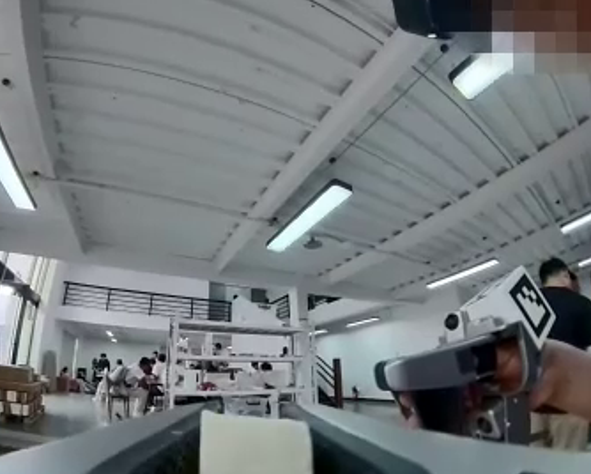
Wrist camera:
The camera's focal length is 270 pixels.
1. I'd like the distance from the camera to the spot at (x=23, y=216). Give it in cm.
Approximately 226.4 cm.
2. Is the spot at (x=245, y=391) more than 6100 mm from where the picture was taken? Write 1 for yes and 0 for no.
0
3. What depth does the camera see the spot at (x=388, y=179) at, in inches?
Approximately 101.9 in.
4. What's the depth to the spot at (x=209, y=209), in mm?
Approximately 2565 mm.
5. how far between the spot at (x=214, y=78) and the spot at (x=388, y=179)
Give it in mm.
Approximately 1779 mm.
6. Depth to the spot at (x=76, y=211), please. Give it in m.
Approximately 2.378 m.
